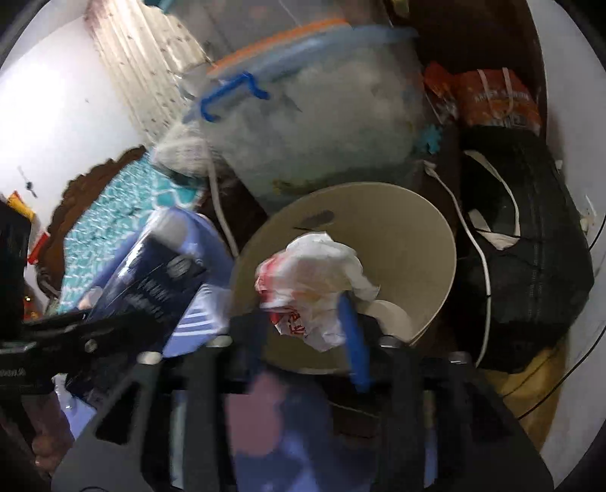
Point to the blue latch, then give the depth in metres. Answer 'n/a' if you can't see it.
(246, 80), 0.261 m
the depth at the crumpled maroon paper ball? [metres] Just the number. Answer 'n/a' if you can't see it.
n/a
